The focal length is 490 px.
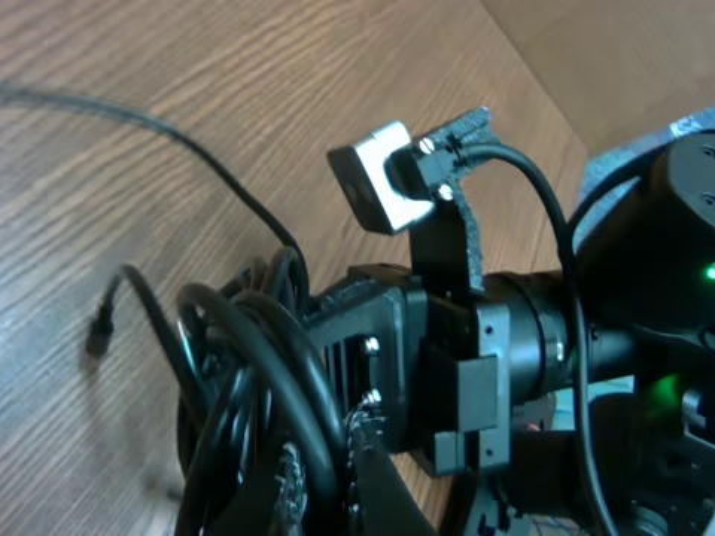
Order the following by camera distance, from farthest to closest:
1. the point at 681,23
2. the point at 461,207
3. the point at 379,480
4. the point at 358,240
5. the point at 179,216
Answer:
the point at 681,23
the point at 358,240
the point at 179,216
the point at 461,207
the point at 379,480

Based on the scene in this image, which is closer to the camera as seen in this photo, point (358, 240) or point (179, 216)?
point (179, 216)

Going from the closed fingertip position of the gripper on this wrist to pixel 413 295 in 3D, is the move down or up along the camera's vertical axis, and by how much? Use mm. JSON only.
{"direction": "up", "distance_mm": 24}

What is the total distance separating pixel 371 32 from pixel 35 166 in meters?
0.361

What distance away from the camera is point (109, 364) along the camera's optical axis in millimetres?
262

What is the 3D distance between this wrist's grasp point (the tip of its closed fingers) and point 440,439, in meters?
0.083

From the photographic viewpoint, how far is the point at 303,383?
0.086 meters

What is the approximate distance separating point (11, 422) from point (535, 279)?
0.844 ft

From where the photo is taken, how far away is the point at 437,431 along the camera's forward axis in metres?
0.169

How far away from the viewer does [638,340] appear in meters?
0.205

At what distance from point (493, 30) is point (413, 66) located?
228 millimetres

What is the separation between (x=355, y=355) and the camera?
0.172 meters

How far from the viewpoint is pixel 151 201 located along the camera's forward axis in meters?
0.304

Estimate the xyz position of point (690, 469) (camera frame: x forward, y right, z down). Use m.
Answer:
(0.216, 0.145, 0.088)

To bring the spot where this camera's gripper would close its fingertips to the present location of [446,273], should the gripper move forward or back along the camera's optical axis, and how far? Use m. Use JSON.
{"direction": "forward", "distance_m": 0.099}

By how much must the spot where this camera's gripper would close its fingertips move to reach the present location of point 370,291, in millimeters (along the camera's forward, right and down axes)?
(85, 10, -25)

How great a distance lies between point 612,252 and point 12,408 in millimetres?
281

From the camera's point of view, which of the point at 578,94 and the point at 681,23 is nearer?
the point at 681,23

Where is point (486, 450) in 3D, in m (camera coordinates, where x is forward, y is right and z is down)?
(0.167, 0.044, 0.062)

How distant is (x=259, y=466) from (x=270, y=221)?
29.9 centimetres

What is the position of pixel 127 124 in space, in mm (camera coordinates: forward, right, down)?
(308, -150, -94)

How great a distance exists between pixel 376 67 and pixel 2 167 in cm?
35.0

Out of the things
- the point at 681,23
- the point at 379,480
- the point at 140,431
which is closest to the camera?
the point at 379,480

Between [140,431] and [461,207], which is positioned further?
[140,431]

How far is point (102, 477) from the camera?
0.245 m

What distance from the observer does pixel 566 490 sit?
1.060ft

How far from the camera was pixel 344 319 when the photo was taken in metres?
0.165
